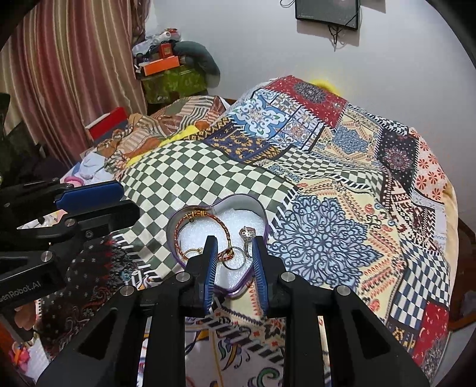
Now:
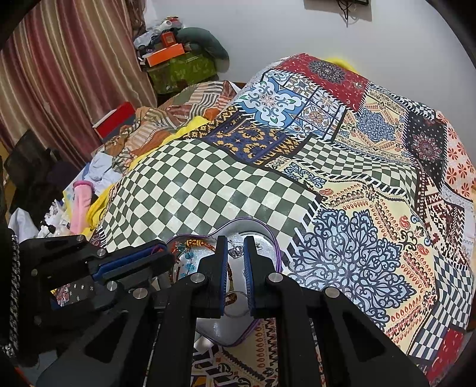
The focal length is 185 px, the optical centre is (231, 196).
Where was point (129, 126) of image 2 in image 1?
[121, 131]
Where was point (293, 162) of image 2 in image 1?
[275, 163]
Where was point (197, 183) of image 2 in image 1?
[198, 173]
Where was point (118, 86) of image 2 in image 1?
[112, 91]
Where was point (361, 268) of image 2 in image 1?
[332, 237]
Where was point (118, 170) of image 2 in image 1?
[109, 171]
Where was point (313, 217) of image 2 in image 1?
[291, 199]
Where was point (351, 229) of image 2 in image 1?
[322, 210]
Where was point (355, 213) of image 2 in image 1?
[325, 198]
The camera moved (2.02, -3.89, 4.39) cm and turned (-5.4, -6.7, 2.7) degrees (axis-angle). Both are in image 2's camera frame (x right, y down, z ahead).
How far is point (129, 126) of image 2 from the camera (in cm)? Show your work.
Match in image 1: (121, 131)
Lens distortion: too large to triangulate
Depth ≈ 76.6 cm
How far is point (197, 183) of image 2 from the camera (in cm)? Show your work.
Match in image 1: (198, 173)
Lens distortion: small
With the camera's turn undone = (198, 173) rotated by (5.4, 6.7, -2.7) degrees = (218, 157)
Disparity in y = 157 - 183 = -26 px
Pixels from centre = 157 - 196 = -39 px
Depth = (focal length × move down - pixels from centre × move ahead) / disparity = (185 × (-3.89) - (-39) × 4.39) / (-26) = (-719.65 - (-171.21)) / (-26) = -548.44 / (-26) = 21.1 cm
